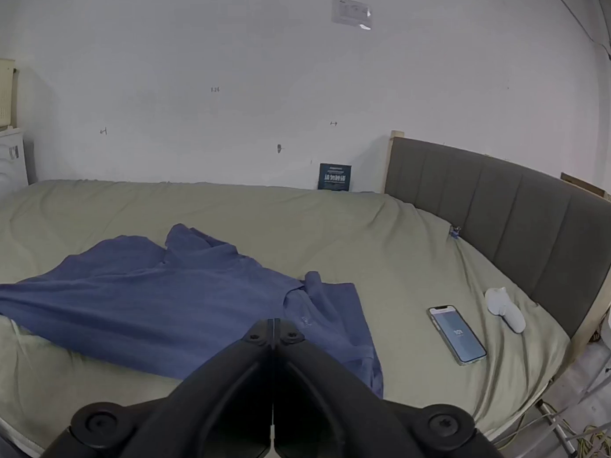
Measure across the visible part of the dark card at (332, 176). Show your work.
Physical size ~ 18.1 cm
Opposite edges: (318, 175), (350, 179)
Apparent size = sqrt((350 - 318)**2 + (179 - 175)**2) = 32 px
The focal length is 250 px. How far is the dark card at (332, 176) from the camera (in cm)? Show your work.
Distance = focal length * physical size / apparent size = 250 * 18.1 / 32 = 141.4 cm
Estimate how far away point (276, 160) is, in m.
1.272
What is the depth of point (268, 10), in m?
0.971
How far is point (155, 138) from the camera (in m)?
1.184
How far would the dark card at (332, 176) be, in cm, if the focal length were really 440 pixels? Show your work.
Distance = focal length * physical size / apparent size = 440 * 18.1 / 32 = 248.9 cm
